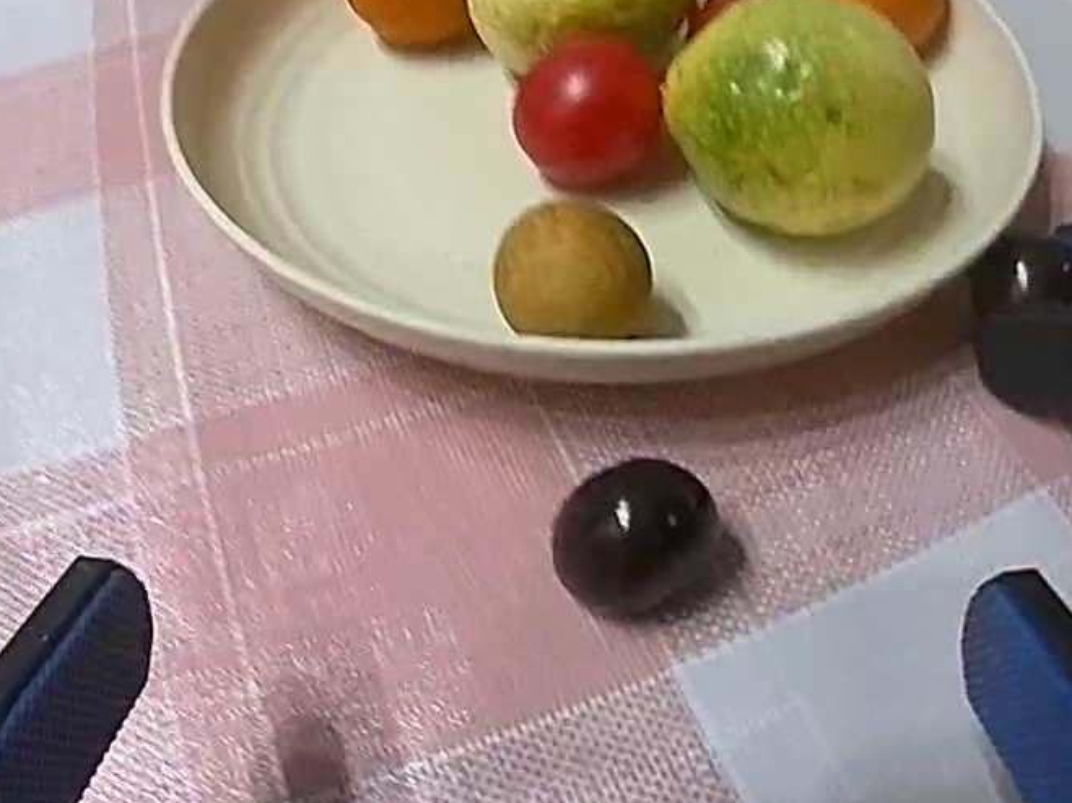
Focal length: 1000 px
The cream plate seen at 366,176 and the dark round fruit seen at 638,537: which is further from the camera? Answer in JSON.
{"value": "cream plate"}
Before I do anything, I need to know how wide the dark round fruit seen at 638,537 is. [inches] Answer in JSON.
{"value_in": 1.0}
